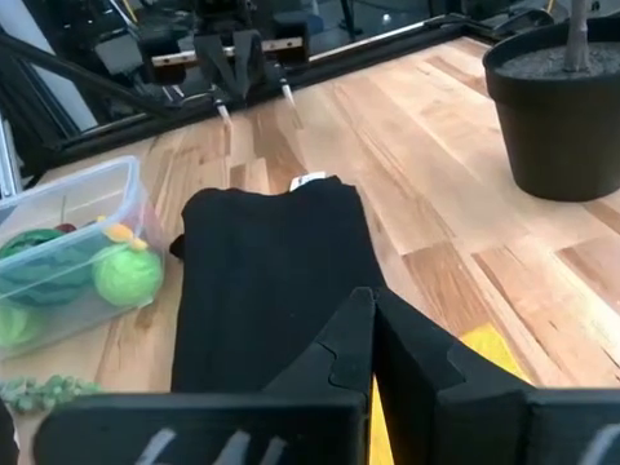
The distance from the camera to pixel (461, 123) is 442mm.
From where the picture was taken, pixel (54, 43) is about 3309mm away.
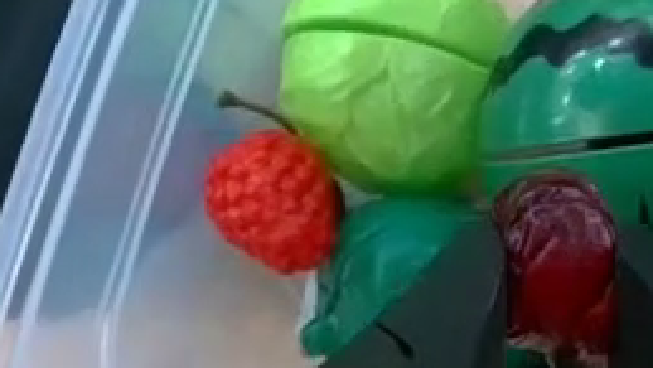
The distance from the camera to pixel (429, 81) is 153mm.
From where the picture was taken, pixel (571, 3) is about 127mm away.
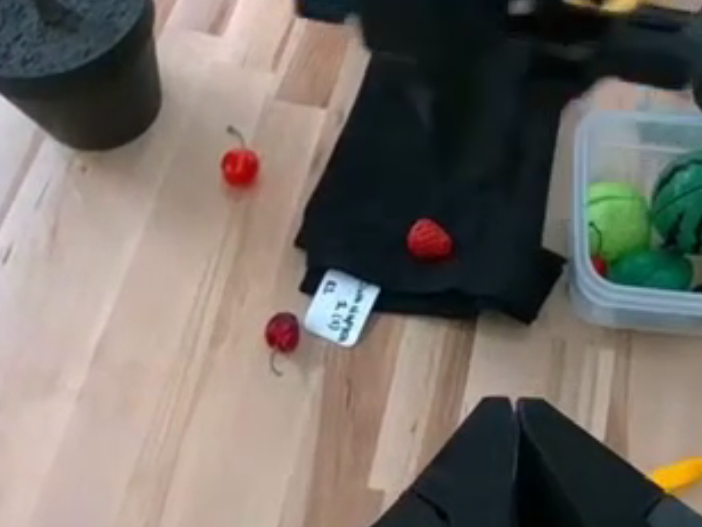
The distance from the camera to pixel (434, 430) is 432mm.
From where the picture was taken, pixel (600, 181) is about 457mm away.
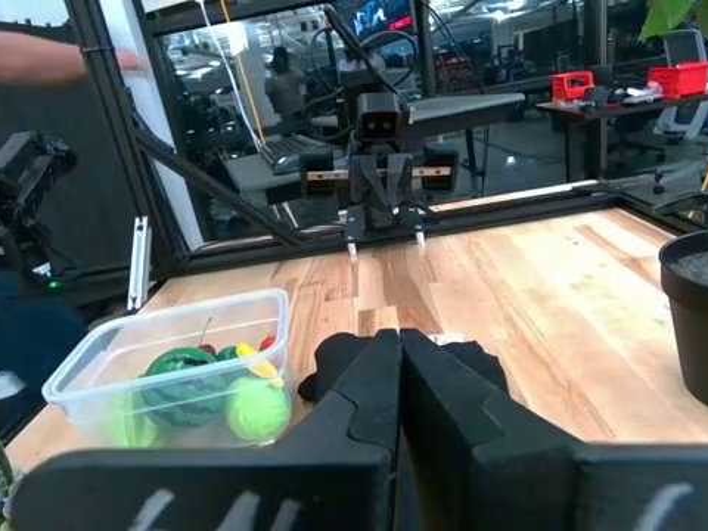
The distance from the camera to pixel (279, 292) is 423mm.
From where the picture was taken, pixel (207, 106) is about 3713mm away.
